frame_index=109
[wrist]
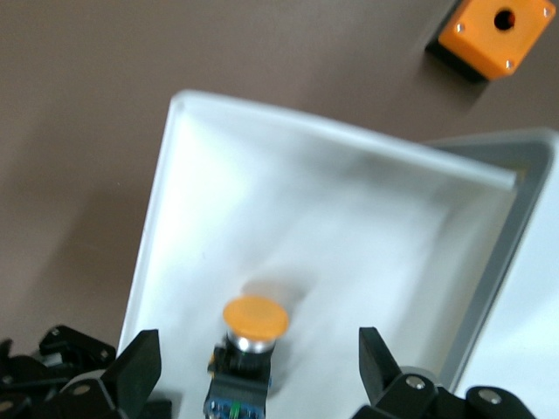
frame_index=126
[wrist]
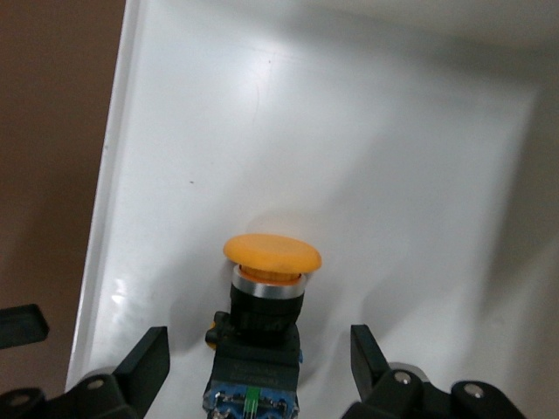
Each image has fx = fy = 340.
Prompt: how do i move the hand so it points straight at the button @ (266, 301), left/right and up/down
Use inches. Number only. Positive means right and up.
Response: (0.2, 0.7)

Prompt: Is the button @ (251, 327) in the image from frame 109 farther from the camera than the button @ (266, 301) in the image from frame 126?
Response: Yes

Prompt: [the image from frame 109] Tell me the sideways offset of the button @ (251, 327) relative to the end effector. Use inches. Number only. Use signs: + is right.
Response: -0.3

